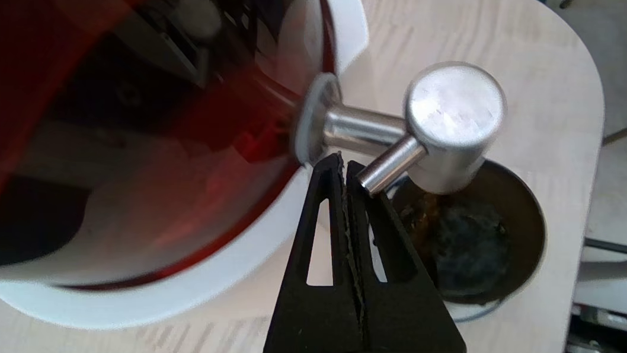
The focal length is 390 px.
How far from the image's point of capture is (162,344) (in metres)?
0.378

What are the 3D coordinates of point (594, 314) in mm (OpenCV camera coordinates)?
(555, 272, 760)

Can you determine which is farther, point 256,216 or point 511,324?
point 511,324

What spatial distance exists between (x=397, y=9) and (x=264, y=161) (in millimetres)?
385

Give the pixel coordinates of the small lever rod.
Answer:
(390,171)

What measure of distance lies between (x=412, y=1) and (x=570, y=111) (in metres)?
0.204

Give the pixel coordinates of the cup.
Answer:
(475, 244)

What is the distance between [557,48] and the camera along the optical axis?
38.4 cm

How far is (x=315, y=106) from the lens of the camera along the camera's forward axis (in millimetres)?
130

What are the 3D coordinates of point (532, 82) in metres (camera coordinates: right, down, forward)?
(0.215, -0.092, 0.383)

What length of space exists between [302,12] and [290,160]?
4.9 centimetres

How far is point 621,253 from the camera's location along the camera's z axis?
782 millimetres

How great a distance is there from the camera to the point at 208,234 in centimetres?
13.0

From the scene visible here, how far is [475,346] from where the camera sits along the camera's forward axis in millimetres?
320

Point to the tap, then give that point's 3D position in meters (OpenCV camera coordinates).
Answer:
(453, 114), at (0.036, -0.016, 0.099)

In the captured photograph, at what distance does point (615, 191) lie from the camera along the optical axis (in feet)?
3.271

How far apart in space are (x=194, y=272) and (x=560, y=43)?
16.35 inches

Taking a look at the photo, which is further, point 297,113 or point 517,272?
point 517,272

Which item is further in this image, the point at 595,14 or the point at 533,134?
the point at 595,14

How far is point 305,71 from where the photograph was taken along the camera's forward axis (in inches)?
5.16
